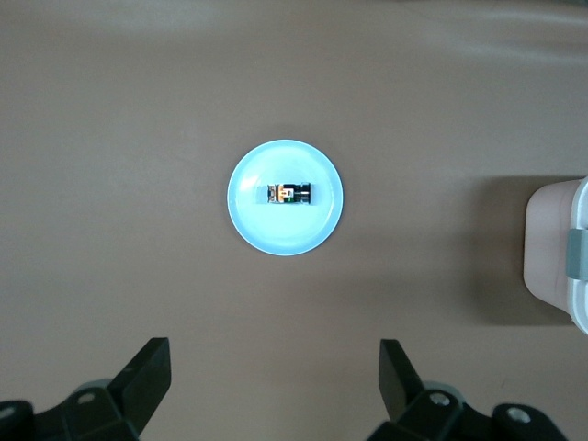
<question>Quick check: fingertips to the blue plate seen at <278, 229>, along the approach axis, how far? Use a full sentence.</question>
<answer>The approach-axis offset between the TCP and the blue plate seen at <278, 229> is 42.6 cm.</answer>
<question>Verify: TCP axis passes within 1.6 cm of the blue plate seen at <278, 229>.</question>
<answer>No</answer>
